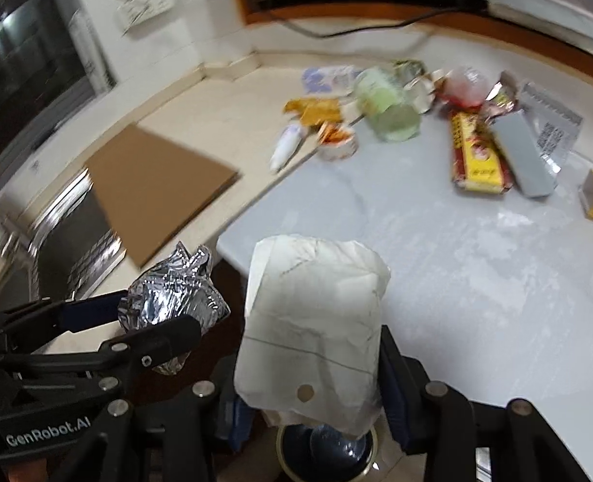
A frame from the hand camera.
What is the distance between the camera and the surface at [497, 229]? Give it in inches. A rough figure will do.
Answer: 9 inches.
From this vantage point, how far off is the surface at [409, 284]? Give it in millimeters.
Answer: 222 millimeters.
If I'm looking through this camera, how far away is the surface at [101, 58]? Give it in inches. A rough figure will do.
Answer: 20 inches.
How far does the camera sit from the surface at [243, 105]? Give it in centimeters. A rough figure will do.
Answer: 50 centimeters.
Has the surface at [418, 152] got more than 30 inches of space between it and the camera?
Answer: No.
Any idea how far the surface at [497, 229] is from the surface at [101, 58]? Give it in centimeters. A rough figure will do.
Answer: 84 centimeters.
